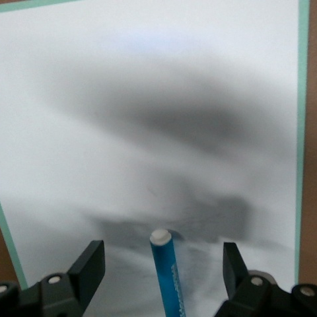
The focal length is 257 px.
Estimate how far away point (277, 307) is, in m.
0.101
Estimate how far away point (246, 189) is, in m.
0.170
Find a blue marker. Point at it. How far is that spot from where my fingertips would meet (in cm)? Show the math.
Where the fingertips would meet: at (165, 252), depth ≈ 16.4 cm
Blue marker: at (166, 275), depth ≈ 17.8 cm
Ahead = object depth − fingertip depth = 17.8 − 16.4 = 1.4 cm
Right of the fingertips ≈ 0.0 cm
Down from the fingertips ≈ 2.1 cm
Straight-line distance = √(ahead² + right² + down²) = √(1.4² + 0.0² + 2.1²) = 2.5 cm
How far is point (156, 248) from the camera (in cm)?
17.3
